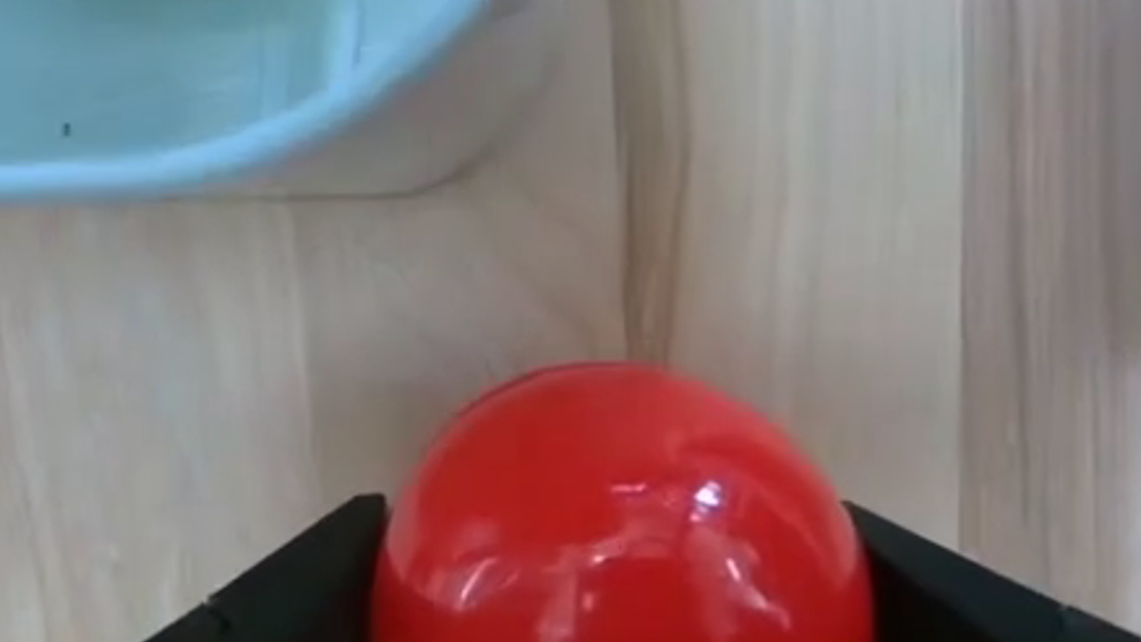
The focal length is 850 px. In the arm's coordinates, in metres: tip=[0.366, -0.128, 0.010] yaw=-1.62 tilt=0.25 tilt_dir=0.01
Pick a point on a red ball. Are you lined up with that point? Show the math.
Red ball: pixel (614, 606)
Spot straight below the gripper: (622, 546)
Error right in the image ≈ -0.002 m
Error up in the image ≈ 0.004 m
Image right, in the arm's axes = (cos(yaw), sin(yaw)) = (cos(-1.62), sin(-1.62)) = (-0.049, -0.999)
Image up, in the arm's axes = (-sin(yaw), cos(yaw)) = (0.999, -0.049)
Move = error right · image right + error up · image up = -0.002 · (-0.049, -0.999) + 0.004 · (0.999, -0.049) = (0.004, 0.002) m
Goal = tip + move = (0.366, -0.128) + (0.004, 0.002) = (0.370, -0.126) m
Length of the move = √(0.004² + 0.002²) = 0.004 m
Lined up (within 0.02 m)? 0.004 < 0.02, so yes
